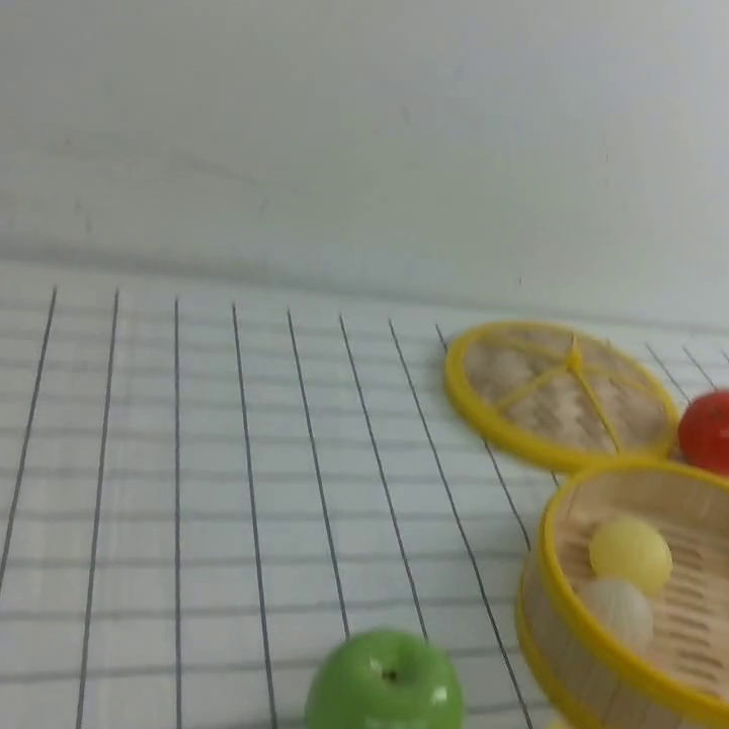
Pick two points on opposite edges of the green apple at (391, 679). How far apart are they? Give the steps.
Physical size: about 7.2 cm
Edge pixels: (313, 679), (457, 679)
Apparent size = 457 - 313 = 144 px
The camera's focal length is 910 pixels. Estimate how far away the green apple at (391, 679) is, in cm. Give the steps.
Depth = focal length * physical size / apparent size = 910 * 7.2 / 144 = 45.5 cm
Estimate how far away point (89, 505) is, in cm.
59.0
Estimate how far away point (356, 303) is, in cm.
90.2
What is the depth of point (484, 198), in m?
0.896
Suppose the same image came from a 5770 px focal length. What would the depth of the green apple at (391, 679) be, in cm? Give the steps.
Depth = focal length * physical size / apparent size = 5770 * 7.2 / 144 = 288.5 cm
